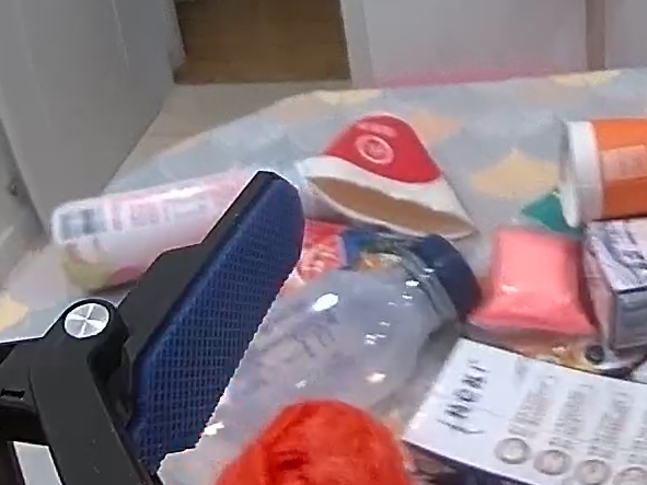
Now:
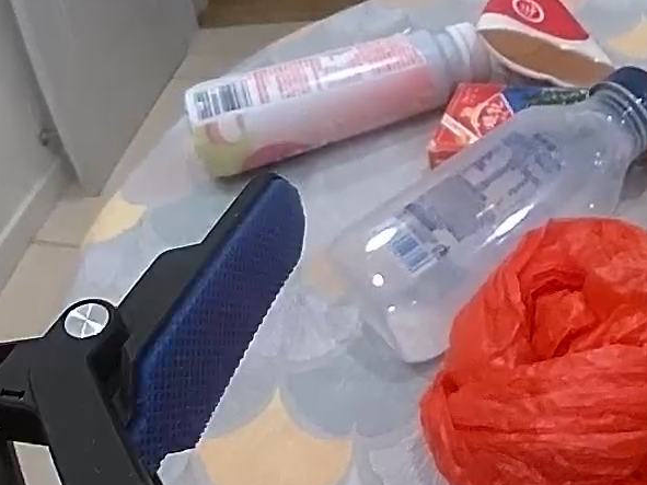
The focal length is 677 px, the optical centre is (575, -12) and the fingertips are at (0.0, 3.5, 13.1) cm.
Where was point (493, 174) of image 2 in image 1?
[273, 341]
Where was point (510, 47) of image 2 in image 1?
[343, 194]
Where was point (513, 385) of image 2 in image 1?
out of view
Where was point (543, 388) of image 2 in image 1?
out of view
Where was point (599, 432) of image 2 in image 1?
out of view
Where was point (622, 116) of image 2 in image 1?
[413, 290]
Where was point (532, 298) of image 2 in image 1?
[277, 470]
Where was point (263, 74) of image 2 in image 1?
[118, 202]
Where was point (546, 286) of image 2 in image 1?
[288, 462]
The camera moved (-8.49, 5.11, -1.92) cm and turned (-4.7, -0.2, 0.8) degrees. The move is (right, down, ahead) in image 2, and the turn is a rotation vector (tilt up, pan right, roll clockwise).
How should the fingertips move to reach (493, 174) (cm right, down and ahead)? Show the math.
In image 1: (273, 341)
Lens distortion: too large to triangulate
Depth by eye ≈ 25.3 cm
Right of the camera ≈ -3.2 cm
Down from the camera ≈ 7.2 cm
Offset = (right, down, depth) - fingertips = (-3.2, 7.2, 25.3) - (0.0, 3.5, 13.1) = (-3.2, 3.7, 12.2) cm
Is that point where the fingertips would close? no
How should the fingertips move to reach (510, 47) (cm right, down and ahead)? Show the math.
In image 1: (343, 194)
Lens distortion: too large to triangulate
Depth by eye ≈ 35.5 cm
Right of the camera = (x - centre x) × depth / focal length = (510 - 575) × 35.5 / 677 = -3.4 cm
Down from the camera = (y - centre y) × depth / focal length = (47 - (-12)) × 35.5 / 677 = 3.1 cm
Offset = (right, down, depth) - fingertips = (-3.4, 3.1, 35.5) - (0.0, 3.5, 13.1) = (-3.4, -0.4, 22.4) cm
Is that point where the fingertips would close? no
